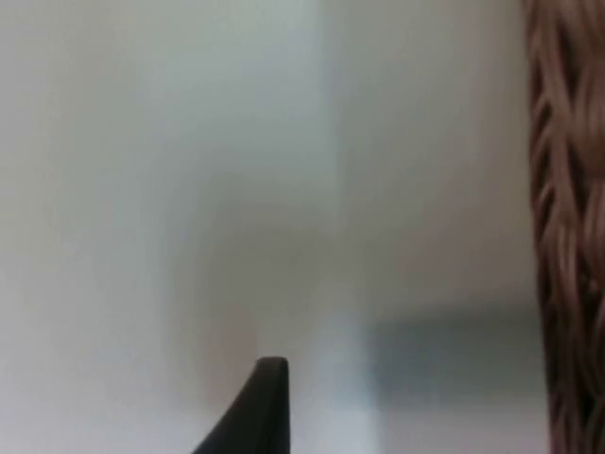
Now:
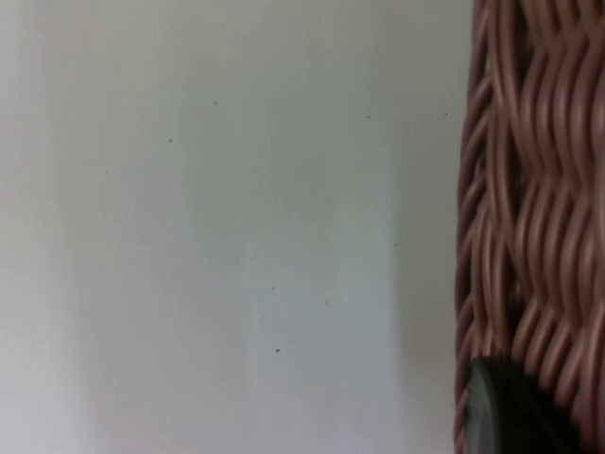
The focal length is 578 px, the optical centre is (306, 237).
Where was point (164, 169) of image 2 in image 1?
out of view
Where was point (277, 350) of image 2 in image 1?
out of view
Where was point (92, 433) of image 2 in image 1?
out of view
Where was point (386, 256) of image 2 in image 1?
out of view
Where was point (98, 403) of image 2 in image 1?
out of view
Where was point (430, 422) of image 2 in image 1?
out of view
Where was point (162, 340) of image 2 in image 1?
out of view
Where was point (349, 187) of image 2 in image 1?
out of view
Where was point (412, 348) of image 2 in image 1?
out of view
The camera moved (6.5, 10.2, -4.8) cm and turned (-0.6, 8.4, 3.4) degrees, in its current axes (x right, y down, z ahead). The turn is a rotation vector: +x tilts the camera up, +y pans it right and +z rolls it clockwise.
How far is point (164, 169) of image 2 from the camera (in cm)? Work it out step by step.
Match in image 1: out of view, so can't triangulate
Depth ≈ 20.6 cm
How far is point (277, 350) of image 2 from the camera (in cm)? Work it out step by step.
Match in image 1: out of view, so can't triangulate
Depth ≈ 23.3 cm
